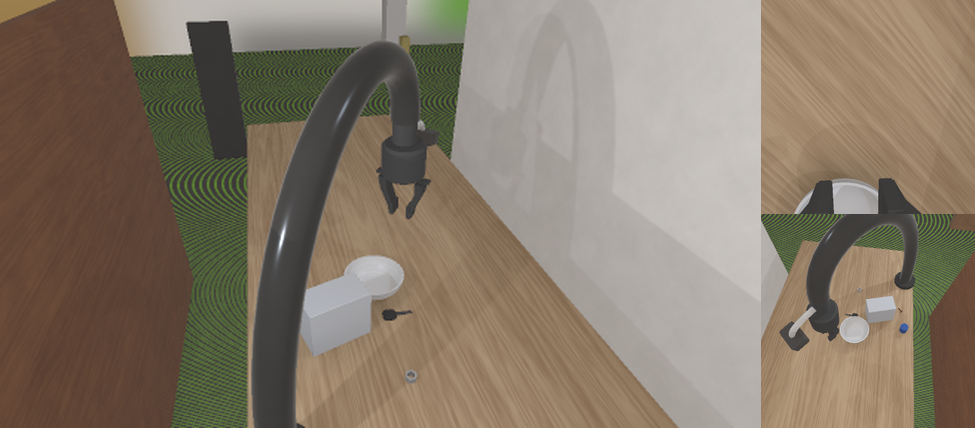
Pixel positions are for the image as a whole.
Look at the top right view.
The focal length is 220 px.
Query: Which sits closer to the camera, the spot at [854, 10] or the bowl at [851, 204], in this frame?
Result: spot at [854, 10]
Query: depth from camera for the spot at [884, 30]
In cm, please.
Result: 20.8
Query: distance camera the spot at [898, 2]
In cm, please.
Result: 20.4
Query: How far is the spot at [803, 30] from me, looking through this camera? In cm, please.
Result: 20.0
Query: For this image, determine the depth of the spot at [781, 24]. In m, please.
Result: 0.196
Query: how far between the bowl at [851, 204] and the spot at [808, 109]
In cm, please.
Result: 11.9
